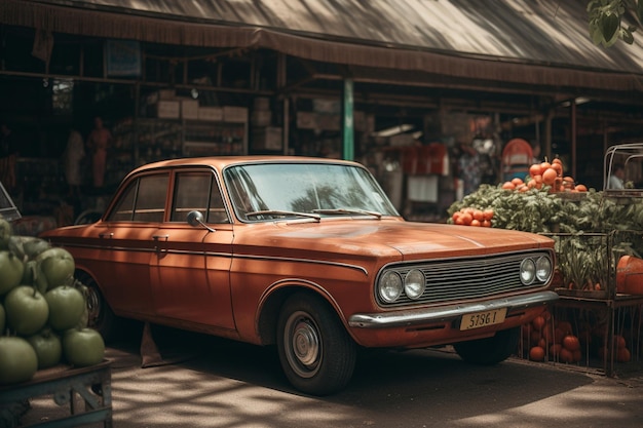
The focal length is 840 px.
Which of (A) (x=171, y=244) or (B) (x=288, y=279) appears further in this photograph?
(A) (x=171, y=244)

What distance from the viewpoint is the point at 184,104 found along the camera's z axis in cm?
1255

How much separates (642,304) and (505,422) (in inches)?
88.9

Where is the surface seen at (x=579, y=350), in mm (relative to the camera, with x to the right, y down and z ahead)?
(2071, 1095, 6730)

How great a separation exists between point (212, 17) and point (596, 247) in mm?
5118

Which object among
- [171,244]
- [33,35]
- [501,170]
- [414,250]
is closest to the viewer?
[414,250]

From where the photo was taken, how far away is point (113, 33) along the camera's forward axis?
29.1 ft

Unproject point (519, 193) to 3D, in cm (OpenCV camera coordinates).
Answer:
(180, -19, 764)

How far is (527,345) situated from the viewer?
6.89 metres

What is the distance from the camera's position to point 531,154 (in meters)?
14.6

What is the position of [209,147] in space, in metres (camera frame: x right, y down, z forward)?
(-1.72, -1.02, 12.86)

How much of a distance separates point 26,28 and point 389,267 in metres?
7.64

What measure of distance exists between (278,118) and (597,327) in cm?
756

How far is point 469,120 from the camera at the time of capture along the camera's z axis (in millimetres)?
14805

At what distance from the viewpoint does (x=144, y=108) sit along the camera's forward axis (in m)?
12.5

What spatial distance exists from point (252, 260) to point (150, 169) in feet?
6.07

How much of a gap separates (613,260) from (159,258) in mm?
3635

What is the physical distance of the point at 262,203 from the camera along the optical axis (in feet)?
20.4

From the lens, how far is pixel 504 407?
525 cm

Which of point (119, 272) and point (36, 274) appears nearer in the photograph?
point (36, 274)

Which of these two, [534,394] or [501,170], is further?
[501,170]

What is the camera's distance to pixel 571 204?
744cm

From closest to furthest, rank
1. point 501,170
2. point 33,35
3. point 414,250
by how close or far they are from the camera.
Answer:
1. point 414,250
2. point 33,35
3. point 501,170
